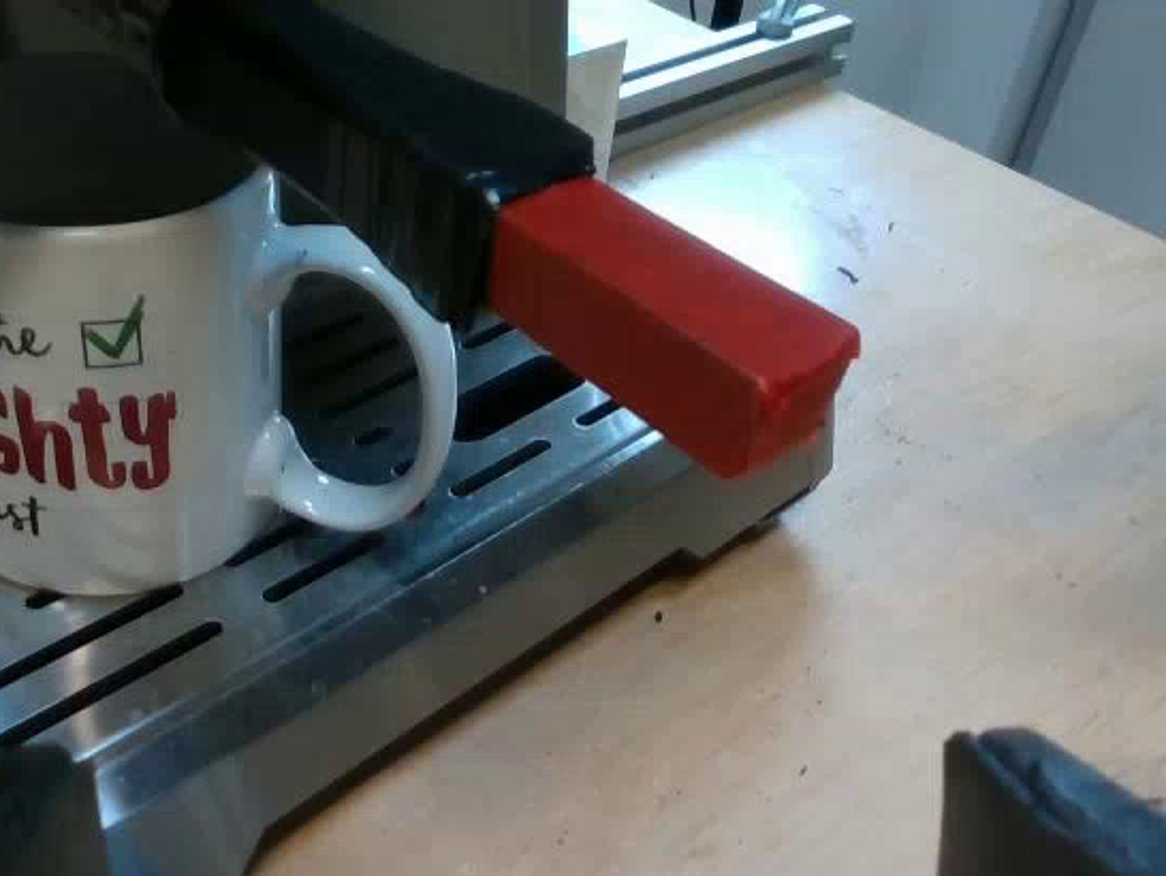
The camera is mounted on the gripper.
- If this photo were rotated a full 360 degrees, would the red-ended handle end up to the right or left of the mug?
- right
- If this image were projected onto a thin screen and watched from in front of the screen, would the mug appear to the right or left of the red-ended handle?
- left
- To bring the espresso machine at column 223, row 695 to the middle of the view, should the viewport pan left or right?
- left
- What sign is the espresso machine at column 223, row 695's horizontal offset from centre if rightward counts as positive, positive or negative?
- negative
- Which of the mug or the red-ended handle would a ball rolled straight from the camera at constant speed hit first, if aimed at each in turn?
- the red-ended handle
